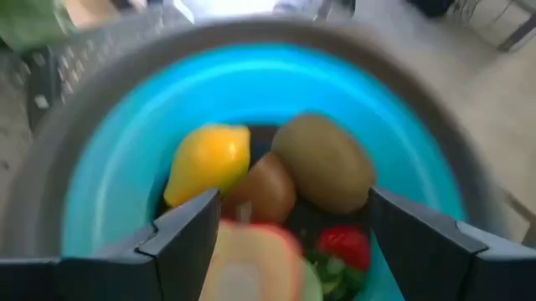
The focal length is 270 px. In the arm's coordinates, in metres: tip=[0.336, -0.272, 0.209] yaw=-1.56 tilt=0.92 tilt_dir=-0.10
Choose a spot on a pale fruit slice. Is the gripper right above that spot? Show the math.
Pale fruit slice: pixel (251, 266)
Spot straight below the gripper: (282, 225)
Offset right in the picture: about -0.016 m
Offset up in the picture: about -0.023 m
Picture right, in the arm's axes = (cos(yaw), sin(yaw)) = (cos(-1.56), sin(-1.56)) = (0.011, -1.000)
Picture up, in the arm's axes = (-sin(yaw), cos(yaw)) = (1.000, 0.011)
Move = offset right * picture right + offset up * picture up = -0.016 * (0.011, -1.000) + (-0.023) * (1.000, 0.011) = (-0.023, 0.016) m
Goal = tip + move = (0.336, -0.272) + (-0.023, 0.016) = (0.313, -0.256) m
Length of the move = sqrt((-0.023)^2 + 0.016^2) = 0.028 m
Lined up (within 0.02 m)? 0.028 >= 0.02, so no
